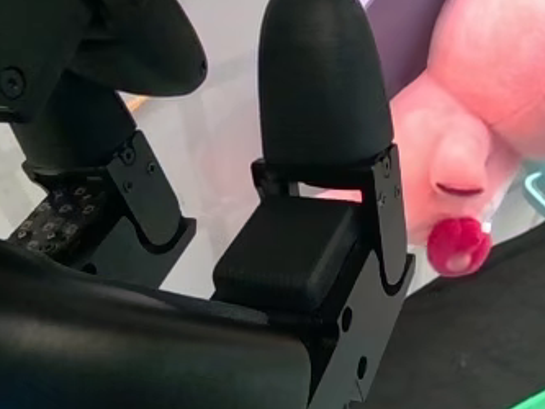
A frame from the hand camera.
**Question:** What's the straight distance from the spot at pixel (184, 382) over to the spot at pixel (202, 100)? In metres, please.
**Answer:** roughly 0.24 m

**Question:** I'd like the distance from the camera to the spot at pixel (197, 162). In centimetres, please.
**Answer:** The depth is 33 cm.

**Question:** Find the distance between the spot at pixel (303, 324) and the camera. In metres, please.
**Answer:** Roughly 0.11 m from the viewpoint.

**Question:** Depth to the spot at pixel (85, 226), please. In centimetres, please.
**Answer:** Approximately 12 cm.

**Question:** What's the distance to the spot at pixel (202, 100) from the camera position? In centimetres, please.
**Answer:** I'd say 30 cm.

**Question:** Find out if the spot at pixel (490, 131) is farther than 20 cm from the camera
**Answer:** yes

